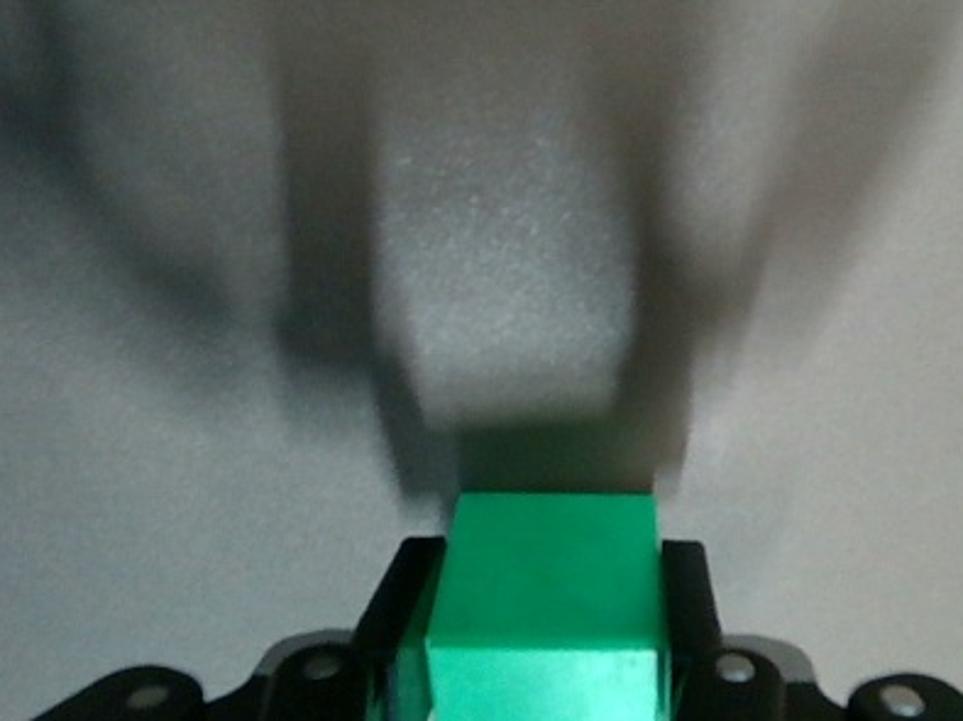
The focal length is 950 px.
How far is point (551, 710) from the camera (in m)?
0.131
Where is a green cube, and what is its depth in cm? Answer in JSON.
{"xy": [546, 644], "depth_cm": 13.0}
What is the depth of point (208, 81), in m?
0.118
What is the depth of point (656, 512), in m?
0.158
